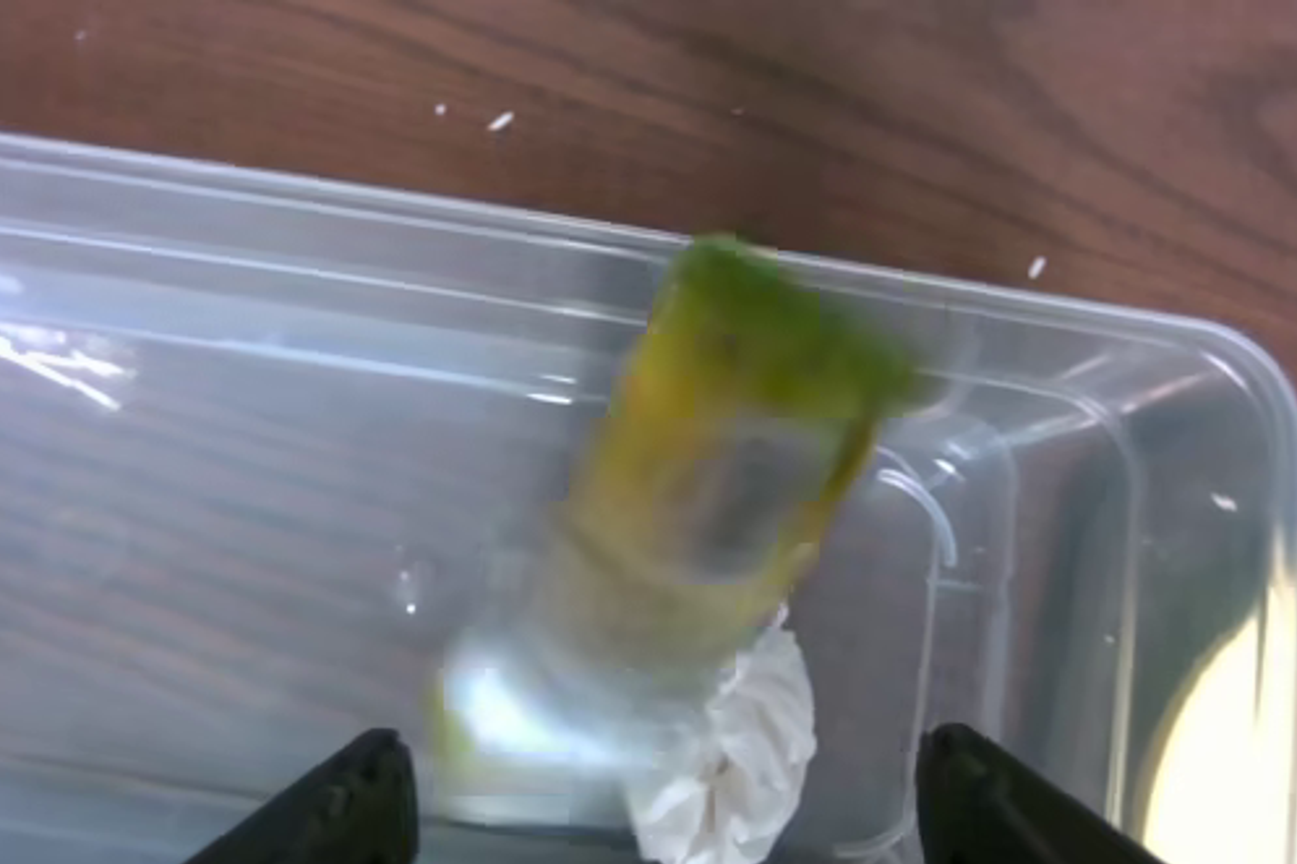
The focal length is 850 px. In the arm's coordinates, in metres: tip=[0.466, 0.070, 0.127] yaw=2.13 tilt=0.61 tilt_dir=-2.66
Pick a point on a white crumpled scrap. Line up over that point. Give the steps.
White crumpled scrap: pixel (724, 768)
Where the gripper would land: (625, 676)
Offset right in the image ≈ 0.022 m
Offset up in the image ≈ -0.017 m
Image right, in the arm's axes = (cos(yaw), sin(yaw)) = (cos(2.13), sin(2.13)) = (-0.531, 0.848)
Image up, in the arm's axes = (-sin(yaw), cos(yaw)) = (-0.848, -0.531)
Move = offset right × image right + offset up × image up = 0.022 × (-0.531, 0.848) + (-0.017) × (-0.848, -0.531) = (0.003, 0.028) m
Target = tip + move = (0.466, 0.070) + (0.003, 0.028) = (0.469, 0.098) m
Distance to move = √(0.003² + 0.028²) = 0.028 m
Lined up already (within 0.02 m)? 0.028 ≥ 0.02, so no
